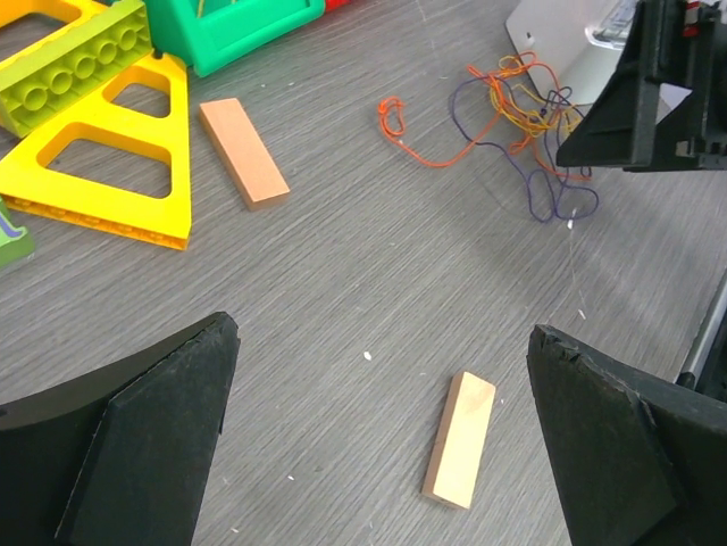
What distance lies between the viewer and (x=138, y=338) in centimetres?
25.6

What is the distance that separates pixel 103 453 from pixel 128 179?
241 mm

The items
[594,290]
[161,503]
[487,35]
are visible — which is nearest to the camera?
[161,503]

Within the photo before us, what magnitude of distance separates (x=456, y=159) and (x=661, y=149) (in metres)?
0.16

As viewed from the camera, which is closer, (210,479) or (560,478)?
(560,478)

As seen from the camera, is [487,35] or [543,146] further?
[487,35]

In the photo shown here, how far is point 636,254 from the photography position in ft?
1.41

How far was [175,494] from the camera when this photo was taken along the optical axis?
110 millimetres

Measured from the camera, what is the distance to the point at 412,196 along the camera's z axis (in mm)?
361

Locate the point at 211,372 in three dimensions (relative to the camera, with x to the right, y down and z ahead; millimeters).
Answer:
(-39, 26, 130)

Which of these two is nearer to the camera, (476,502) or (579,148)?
(476,502)

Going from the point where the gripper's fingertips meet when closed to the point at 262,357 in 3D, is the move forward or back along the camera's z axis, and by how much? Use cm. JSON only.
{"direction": "forward", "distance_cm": 12.5}

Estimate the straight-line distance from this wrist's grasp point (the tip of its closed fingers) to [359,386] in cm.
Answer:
14.7

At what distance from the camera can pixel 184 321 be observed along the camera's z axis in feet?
0.88

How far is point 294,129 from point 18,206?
169 millimetres

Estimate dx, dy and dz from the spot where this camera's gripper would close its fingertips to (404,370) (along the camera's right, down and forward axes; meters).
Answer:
(0.020, 0.041, 0.153)

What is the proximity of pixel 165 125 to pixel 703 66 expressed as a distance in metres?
0.33

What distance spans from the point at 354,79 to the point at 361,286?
0.18m

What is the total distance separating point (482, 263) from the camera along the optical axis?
0.36m

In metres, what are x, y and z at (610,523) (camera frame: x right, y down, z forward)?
(0.048, 0.049, 0.092)

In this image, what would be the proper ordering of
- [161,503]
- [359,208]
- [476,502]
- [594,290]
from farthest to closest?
[594,290] → [359,208] → [476,502] → [161,503]

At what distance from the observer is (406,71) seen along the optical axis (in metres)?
0.42

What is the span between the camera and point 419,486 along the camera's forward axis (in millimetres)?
276

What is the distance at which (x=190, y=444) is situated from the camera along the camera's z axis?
11.7 cm

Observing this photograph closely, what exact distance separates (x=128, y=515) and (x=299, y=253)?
0.23 m

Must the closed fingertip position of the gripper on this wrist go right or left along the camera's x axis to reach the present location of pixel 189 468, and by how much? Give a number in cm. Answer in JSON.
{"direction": "left", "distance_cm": 4.6}

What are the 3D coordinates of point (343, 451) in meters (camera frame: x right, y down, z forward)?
(-0.010, 0.097, 0.270)
